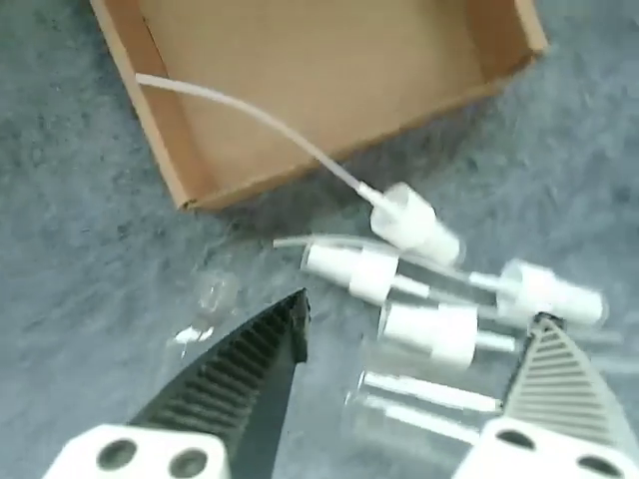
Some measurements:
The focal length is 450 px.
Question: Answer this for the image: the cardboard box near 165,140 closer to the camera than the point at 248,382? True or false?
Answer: False

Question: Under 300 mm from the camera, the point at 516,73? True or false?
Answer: True

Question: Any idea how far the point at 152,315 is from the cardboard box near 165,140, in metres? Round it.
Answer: ~0.09 m

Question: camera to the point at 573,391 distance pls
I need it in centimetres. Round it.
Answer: ~9 cm

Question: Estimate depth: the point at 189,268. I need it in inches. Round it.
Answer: ~9 in

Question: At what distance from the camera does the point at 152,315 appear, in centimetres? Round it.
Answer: ~22 cm

